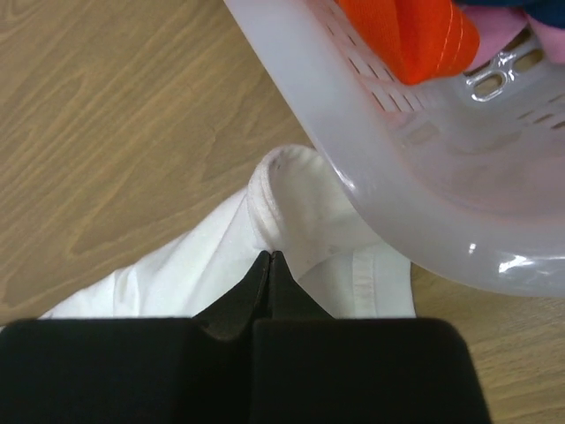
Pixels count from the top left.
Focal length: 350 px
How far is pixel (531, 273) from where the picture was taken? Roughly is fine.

~6 cm

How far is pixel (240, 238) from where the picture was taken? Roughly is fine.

~16 cm

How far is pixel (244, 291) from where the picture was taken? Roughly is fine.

~10 cm

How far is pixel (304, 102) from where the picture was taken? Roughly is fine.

~7 cm

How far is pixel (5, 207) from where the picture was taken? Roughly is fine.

~28 cm

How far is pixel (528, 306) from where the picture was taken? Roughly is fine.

~15 cm

